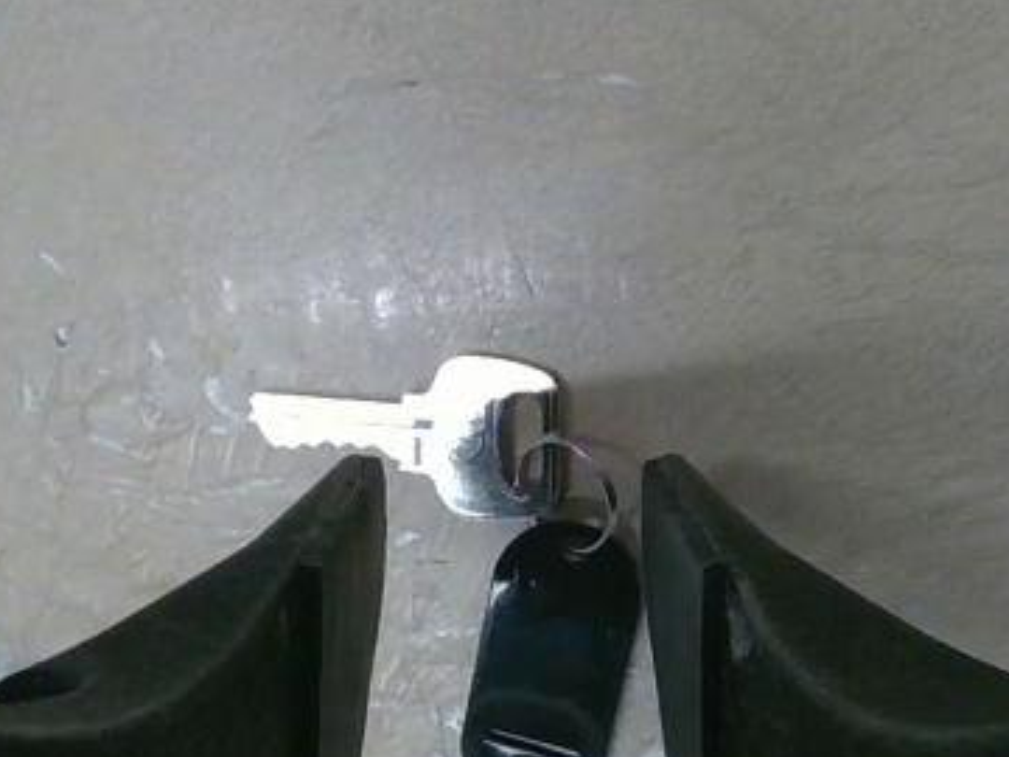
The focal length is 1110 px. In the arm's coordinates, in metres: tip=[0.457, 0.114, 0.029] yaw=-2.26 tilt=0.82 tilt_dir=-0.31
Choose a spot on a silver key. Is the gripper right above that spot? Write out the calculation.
Silver key: at (449, 433)
Going straight down, the gripper lands at: (545, 458)
Error right in the image ≈ -0.015 m
Error up in the image ≈ 0.003 m
Image right, in the arm's axes = (cos(yaw), sin(yaw)) = (cos(-2.26), sin(-2.26)) = (-0.636, -0.772)
Image up, in the arm's axes = (-sin(yaw), cos(yaw)) = (0.772, -0.636)
Move = error right × image right + error up × image up = -0.015 × (-0.636, -0.772) + 0.003 × (0.772, -0.636) = (0.012, 0.010) m
Goal = tip + move = (0.457, 0.114) + (0.012, 0.010) = (0.469, 0.124) m
Length of the move = √(0.012² + 0.010²) = 0.016 m
Lined up (within 0.02 m)? 0.016 < 0.02, so yes
